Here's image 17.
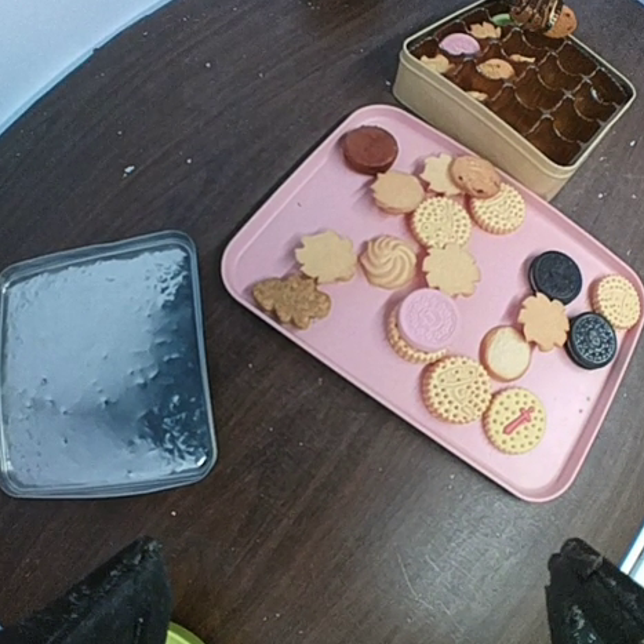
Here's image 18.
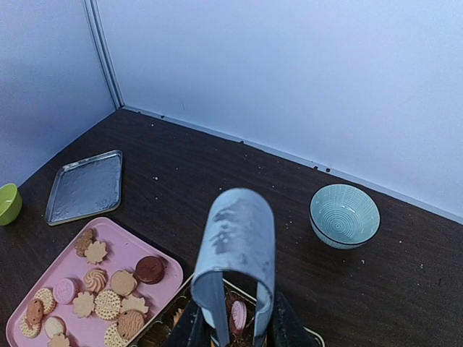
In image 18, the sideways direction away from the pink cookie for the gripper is right.
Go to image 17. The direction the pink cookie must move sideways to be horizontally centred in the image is left.
